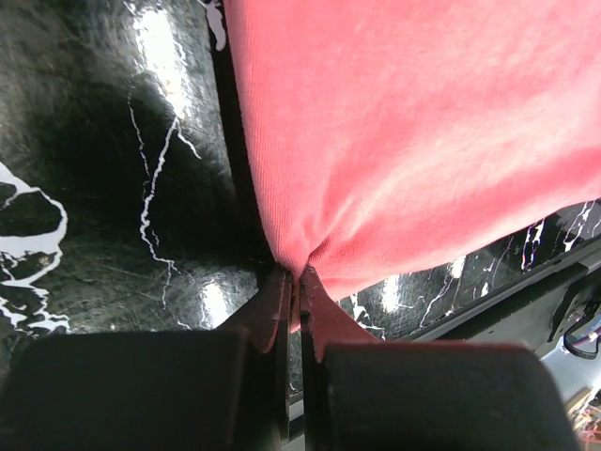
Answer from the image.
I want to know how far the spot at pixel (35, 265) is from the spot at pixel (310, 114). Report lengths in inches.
My estimate is 3.7 in.

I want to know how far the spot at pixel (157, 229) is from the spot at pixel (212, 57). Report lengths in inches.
My estimate is 2.2 in.

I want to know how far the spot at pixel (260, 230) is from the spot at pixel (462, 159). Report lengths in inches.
My estimate is 3.7 in.

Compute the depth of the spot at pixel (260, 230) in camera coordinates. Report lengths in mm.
Roughly 138 mm.

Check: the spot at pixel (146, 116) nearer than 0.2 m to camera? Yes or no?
Yes

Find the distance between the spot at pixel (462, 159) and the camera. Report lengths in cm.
It's about 16.1 cm away.

